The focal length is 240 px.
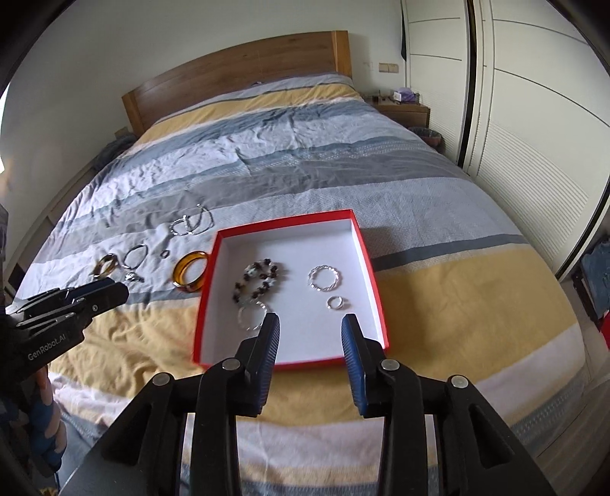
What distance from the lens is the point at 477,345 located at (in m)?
0.207

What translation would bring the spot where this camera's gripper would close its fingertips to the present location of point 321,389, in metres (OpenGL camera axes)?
(0.010, -0.095, -0.085)

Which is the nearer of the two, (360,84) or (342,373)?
(342,373)

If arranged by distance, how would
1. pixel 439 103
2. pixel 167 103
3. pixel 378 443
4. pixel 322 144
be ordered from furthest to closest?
1. pixel 167 103
2. pixel 439 103
3. pixel 322 144
4. pixel 378 443

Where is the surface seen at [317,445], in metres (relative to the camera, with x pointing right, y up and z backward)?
(0.006, -0.175, -0.172)

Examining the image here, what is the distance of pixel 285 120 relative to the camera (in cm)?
85.5

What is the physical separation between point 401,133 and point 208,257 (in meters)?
0.666

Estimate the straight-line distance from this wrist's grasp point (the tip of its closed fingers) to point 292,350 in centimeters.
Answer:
13.9

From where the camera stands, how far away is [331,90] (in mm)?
1122

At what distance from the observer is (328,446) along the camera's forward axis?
17.0cm

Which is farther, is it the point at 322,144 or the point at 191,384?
the point at 322,144

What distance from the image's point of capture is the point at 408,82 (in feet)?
4.606

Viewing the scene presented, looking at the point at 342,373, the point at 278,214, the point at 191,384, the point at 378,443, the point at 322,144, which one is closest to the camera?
the point at 191,384

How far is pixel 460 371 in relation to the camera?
19.4 cm

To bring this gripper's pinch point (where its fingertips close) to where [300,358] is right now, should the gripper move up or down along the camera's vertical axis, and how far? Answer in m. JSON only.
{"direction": "down", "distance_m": 0.071}

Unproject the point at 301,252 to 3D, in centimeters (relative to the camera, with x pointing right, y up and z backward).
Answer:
(-1.3, 1.1, -33.9)

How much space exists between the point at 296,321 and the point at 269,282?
0.069 m

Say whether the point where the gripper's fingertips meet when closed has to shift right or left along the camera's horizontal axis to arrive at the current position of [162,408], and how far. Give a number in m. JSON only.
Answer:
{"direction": "left", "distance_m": 0.045}

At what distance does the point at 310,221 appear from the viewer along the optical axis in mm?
340

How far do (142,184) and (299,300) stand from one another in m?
0.779

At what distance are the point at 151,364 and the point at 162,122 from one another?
1625 mm

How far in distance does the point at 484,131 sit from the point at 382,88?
1017mm

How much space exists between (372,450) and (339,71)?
1.950 meters

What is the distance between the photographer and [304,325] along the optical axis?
0.269 metres

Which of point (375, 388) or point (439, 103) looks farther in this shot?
point (439, 103)

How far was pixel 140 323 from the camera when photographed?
0.947 feet

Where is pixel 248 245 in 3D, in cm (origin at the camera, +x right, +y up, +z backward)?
(-9.7, 2.3, -35.9)
